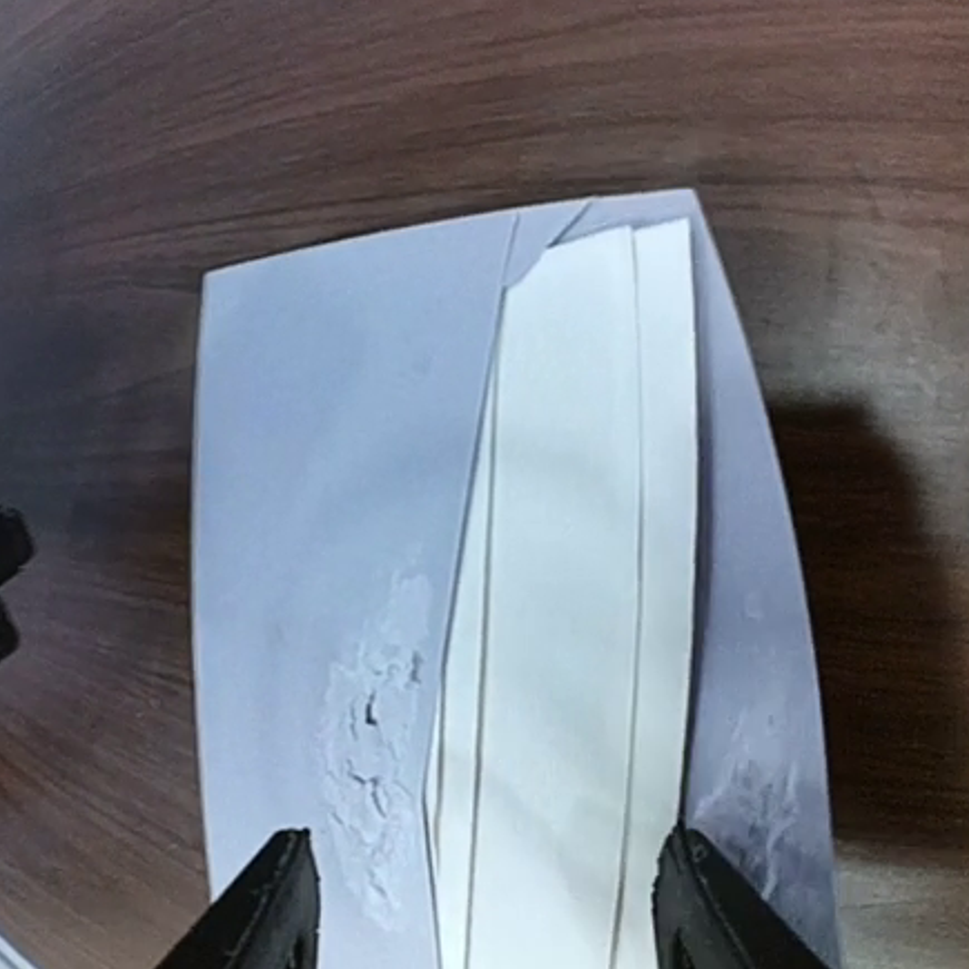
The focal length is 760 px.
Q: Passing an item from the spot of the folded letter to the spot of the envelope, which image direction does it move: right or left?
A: left
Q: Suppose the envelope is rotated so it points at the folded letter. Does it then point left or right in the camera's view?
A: right
